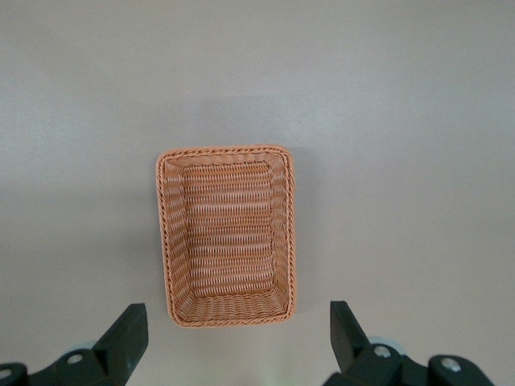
1. Any idea how wide the reddish-brown basket seen at (x=226, y=197) is? Reply in plain English.
The estimated width of the reddish-brown basket seen at (x=226, y=197) is 24 centimeters.
2. what is distance of the reddish-brown basket seen at (x=226, y=197) to the camera
Reply in plain English.
The distance between the lens and the reddish-brown basket seen at (x=226, y=197) is 62 centimeters.
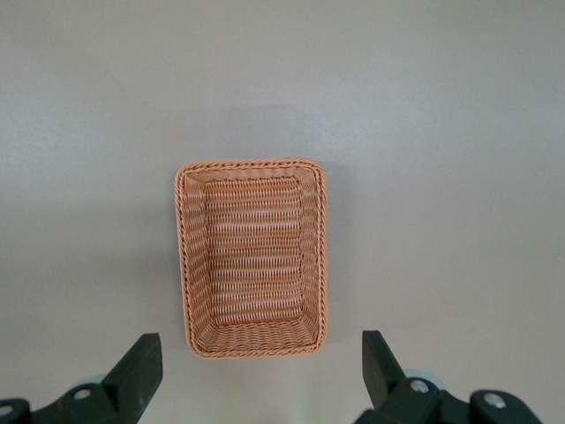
3. what is distance of the reddish-brown basket seen at (x=252, y=215) to the camera
Reply in plain English.
The distance between the lens and the reddish-brown basket seen at (x=252, y=215) is 62 centimeters.
